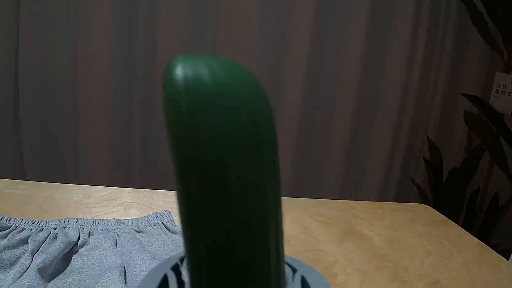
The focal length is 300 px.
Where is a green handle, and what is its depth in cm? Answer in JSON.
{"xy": [217, 108], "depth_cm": 7.0}
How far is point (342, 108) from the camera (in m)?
1.090
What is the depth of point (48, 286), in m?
0.238
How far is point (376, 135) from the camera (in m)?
1.127
